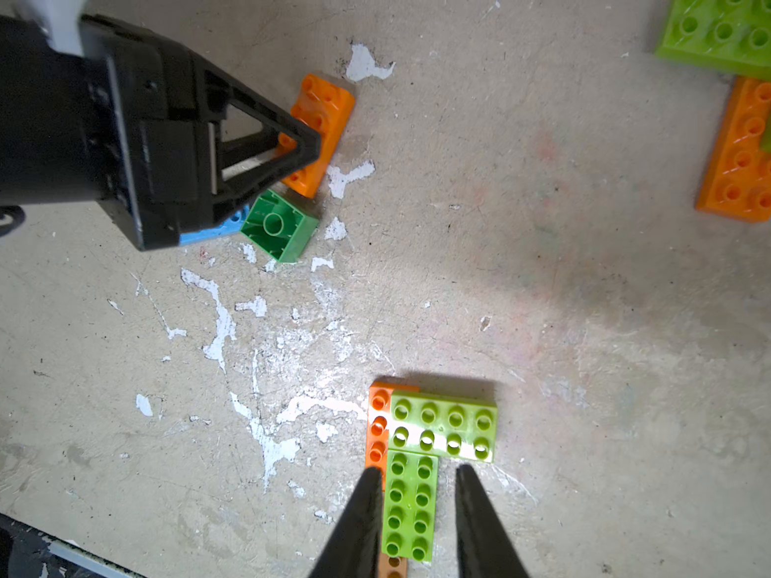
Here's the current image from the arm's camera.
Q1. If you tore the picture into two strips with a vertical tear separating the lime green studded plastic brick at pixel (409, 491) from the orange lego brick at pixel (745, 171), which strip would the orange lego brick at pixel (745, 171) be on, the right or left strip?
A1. right

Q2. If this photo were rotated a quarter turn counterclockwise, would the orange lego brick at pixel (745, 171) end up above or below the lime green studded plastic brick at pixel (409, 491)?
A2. above

